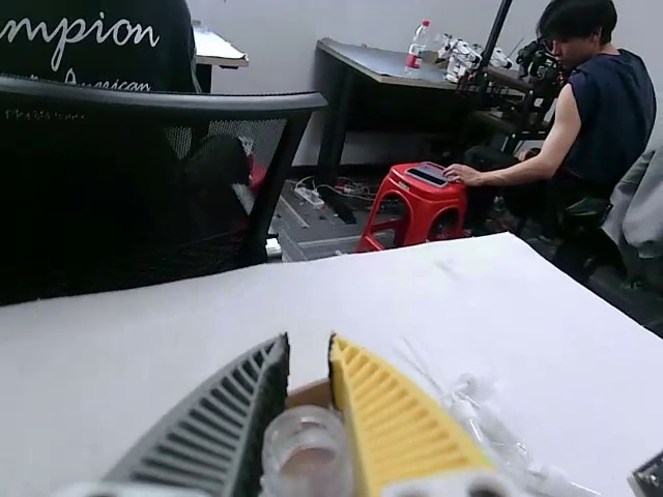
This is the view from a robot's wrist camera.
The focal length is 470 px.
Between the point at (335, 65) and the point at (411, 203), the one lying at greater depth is the point at (335, 65).
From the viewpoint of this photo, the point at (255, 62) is 202 centimeters away.
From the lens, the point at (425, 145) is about 243 centimeters away.
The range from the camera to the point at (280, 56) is 204 centimeters.
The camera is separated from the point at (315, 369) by 42 centimeters.
